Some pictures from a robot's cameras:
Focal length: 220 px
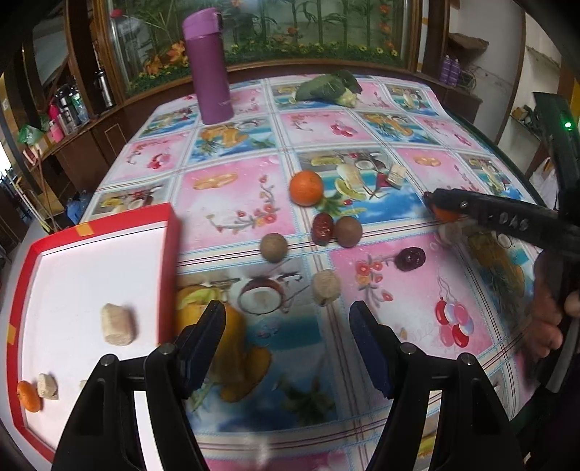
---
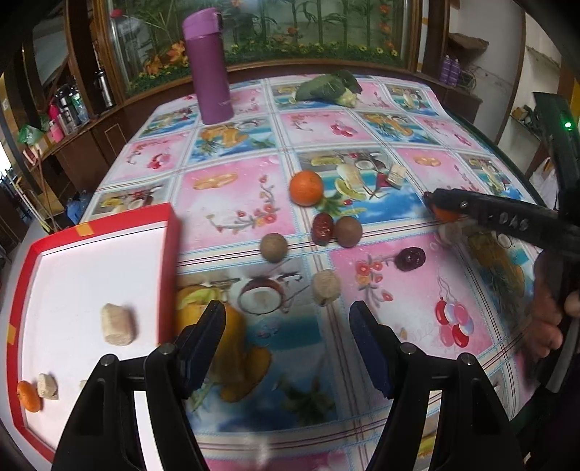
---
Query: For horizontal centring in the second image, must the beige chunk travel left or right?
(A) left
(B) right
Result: B
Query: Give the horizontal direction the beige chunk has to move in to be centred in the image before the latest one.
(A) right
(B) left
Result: A
